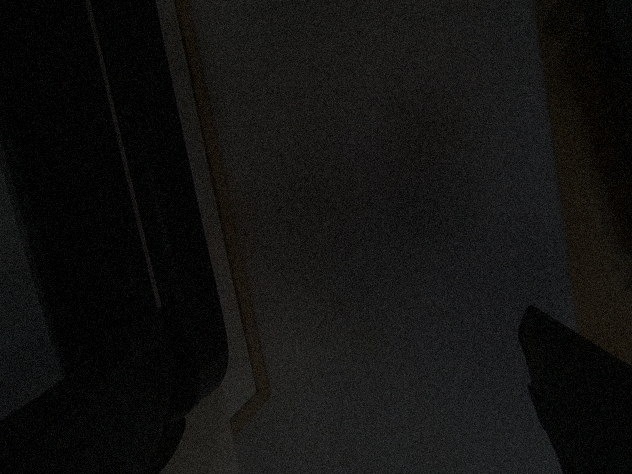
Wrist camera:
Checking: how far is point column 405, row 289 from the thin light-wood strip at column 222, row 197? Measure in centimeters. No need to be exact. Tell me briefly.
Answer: Around 15cm, point to point.
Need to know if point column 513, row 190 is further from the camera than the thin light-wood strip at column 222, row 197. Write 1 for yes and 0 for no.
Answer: 0
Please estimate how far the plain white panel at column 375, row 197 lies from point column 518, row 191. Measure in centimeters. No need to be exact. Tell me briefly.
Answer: Best guess: 8cm.
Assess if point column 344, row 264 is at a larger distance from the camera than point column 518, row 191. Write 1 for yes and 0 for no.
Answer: 1
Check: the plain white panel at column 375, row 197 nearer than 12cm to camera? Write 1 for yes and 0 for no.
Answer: 0
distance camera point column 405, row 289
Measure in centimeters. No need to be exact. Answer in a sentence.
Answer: I'd estimate 26cm.
